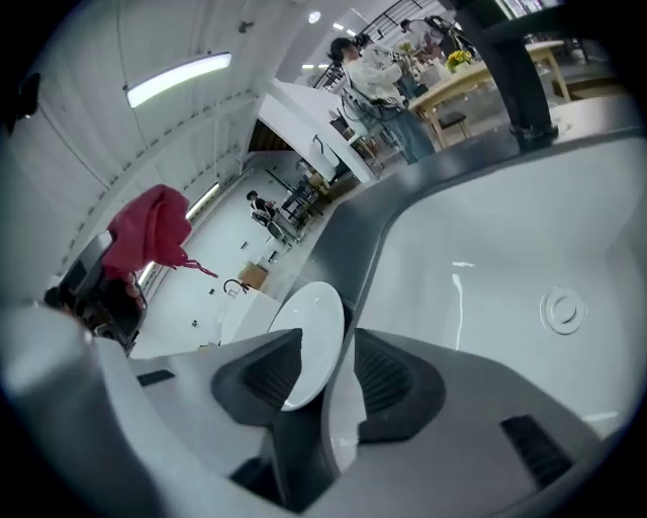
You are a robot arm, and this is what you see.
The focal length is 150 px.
> Given pixel (254,122) and pixel (347,307), return the one farther from the camera.
pixel (254,122)
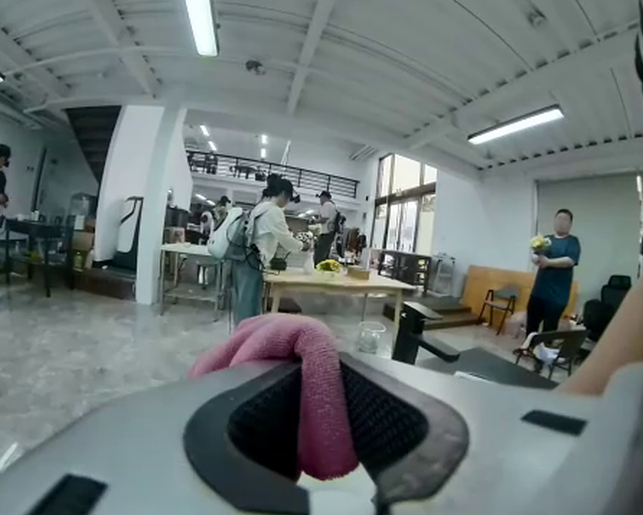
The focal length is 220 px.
> Given pixel (486,113) and pixel (306,52), return the one farther from the camera.
pixel (486,113)
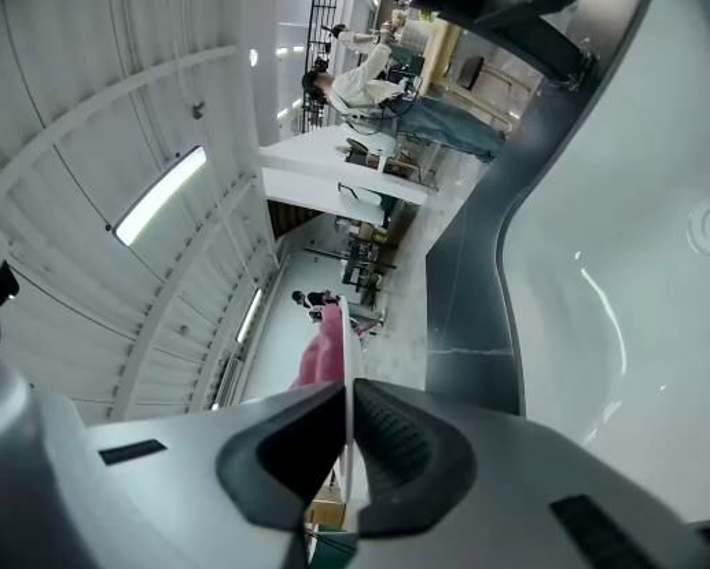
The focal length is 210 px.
> Given pixel (416,371) and pixel (293,322), return the one farther from the camera.
pixel (293,322)
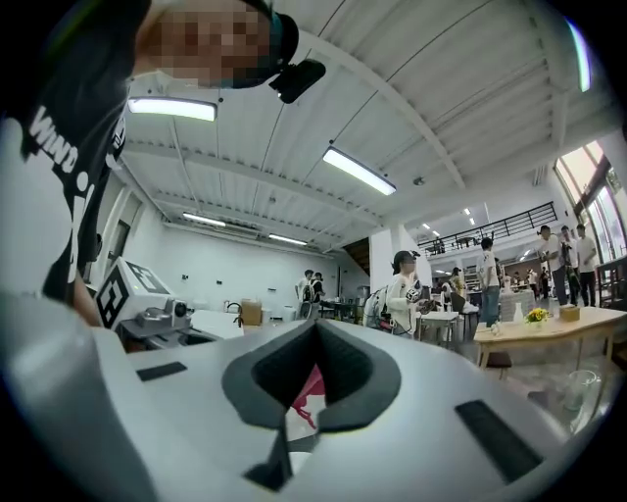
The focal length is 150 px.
> Given pixel (292,162) and pixel (253,267), return the one farther from the camera.
pixel (253,267)
